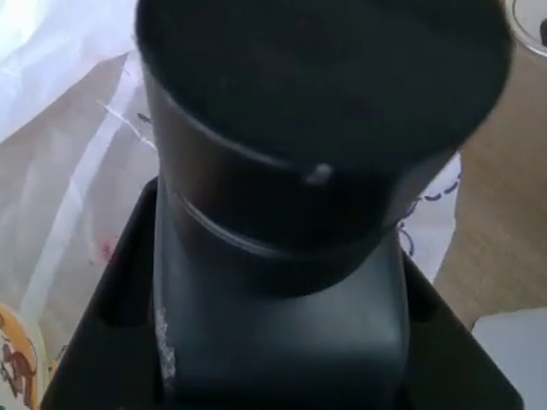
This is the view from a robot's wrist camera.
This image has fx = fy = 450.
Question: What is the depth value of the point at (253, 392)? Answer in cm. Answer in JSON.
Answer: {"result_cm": 6.9}

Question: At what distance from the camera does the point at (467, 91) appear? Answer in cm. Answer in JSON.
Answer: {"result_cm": 4.8}

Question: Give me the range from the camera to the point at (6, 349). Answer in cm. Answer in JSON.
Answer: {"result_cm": 12.4}

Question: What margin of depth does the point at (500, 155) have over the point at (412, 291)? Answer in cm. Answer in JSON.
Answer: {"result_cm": 13.8}

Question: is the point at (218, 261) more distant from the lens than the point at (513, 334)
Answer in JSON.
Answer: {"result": false}

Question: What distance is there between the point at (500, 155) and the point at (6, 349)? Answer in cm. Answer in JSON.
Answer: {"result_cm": 23.0}

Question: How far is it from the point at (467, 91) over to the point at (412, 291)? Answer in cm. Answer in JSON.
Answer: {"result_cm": 5.8}

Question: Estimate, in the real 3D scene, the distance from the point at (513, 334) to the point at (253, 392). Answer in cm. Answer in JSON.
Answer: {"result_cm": 12.9}

